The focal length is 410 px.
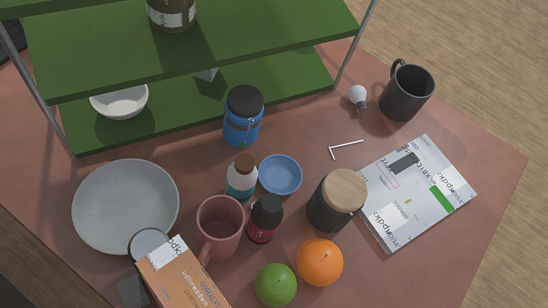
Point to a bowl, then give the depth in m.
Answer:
[123,203], 0.675 m

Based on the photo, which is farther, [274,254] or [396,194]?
[396,194]

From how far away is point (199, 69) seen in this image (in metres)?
0.632

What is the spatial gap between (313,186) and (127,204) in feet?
1.055

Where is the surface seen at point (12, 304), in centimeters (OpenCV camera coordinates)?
(-63.6, 36.6, 100.0)

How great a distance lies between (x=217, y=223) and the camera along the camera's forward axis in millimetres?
683

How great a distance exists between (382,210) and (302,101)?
26.9 cm

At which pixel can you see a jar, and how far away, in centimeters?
(242, 115), 66.8 centimeters

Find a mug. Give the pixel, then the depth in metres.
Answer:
(219, 224), 0.683 metres

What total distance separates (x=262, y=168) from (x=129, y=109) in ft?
0.857

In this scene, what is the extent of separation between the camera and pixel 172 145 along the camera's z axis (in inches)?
29.27

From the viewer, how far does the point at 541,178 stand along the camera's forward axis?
5.858 feet

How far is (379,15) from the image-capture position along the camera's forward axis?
2.116 m

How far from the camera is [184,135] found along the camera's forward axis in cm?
75.6

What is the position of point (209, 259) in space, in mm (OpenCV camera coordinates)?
(-99, 161, 631)

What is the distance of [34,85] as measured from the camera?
0.519 meters

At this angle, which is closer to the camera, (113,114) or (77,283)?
(113,114)

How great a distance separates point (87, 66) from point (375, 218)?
1.698ft

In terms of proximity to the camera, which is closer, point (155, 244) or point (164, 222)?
point (155, 244)

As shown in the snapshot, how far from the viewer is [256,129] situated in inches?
28.54
